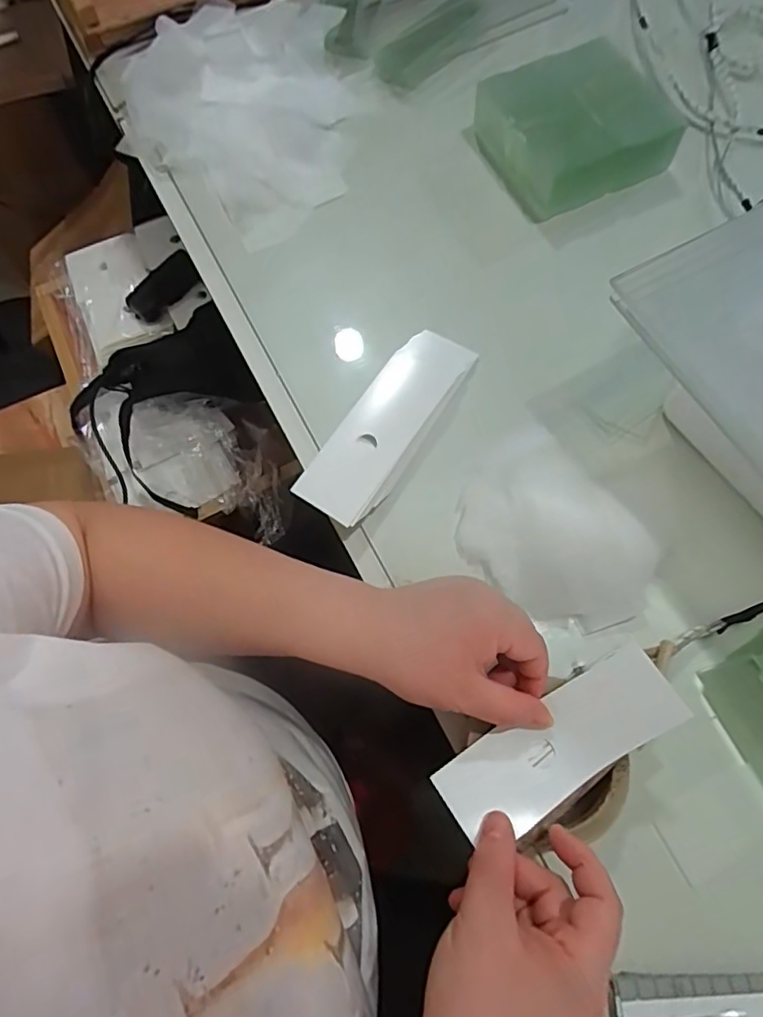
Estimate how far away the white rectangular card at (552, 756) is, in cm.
33.0
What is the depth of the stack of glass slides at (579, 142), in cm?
52.2
